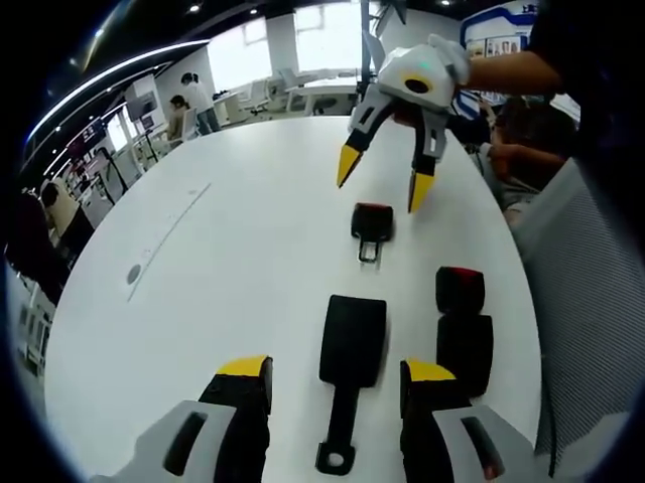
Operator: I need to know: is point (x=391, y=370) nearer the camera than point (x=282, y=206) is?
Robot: Yep.
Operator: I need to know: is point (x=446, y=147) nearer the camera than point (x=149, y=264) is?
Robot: Nope.
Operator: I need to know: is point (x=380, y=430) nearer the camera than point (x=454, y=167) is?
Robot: Yep.
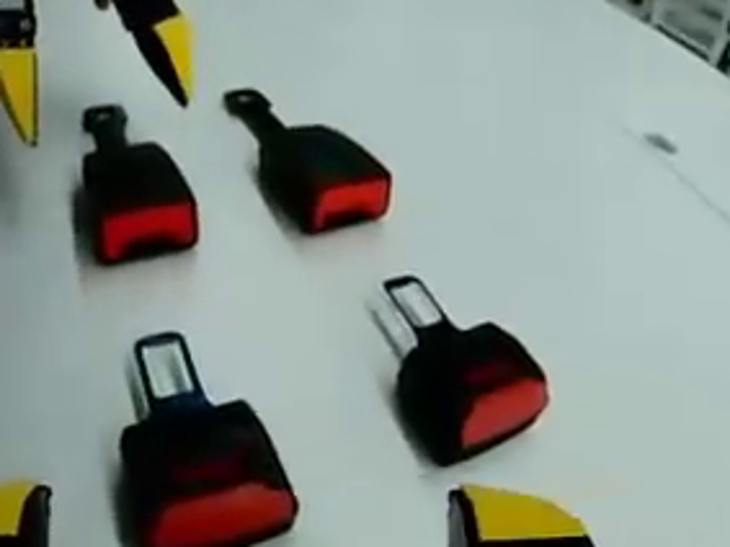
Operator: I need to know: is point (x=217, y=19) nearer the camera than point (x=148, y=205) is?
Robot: Nope.
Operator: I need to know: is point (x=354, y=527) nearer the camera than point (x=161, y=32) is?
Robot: Yep.
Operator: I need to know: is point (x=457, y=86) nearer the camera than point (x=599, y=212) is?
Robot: Nope.
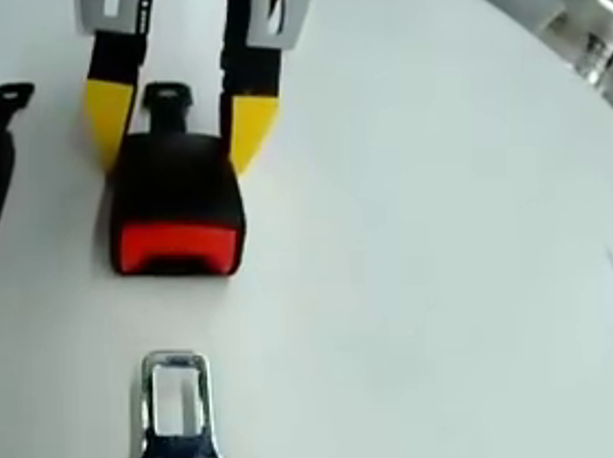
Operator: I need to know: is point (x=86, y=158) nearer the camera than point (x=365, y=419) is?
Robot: Nope.
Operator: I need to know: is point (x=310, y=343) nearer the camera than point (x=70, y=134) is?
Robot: Yep.
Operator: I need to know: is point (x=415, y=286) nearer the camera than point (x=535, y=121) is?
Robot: Yep.
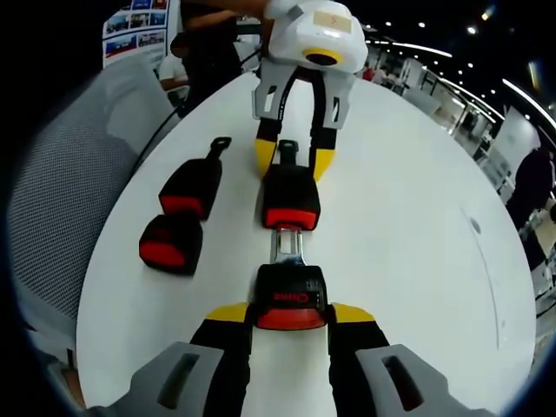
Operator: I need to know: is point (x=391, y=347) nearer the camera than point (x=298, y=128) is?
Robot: Yep.
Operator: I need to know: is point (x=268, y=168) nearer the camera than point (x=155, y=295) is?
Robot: Nope.
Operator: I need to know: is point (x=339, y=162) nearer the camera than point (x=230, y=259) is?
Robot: Nope.
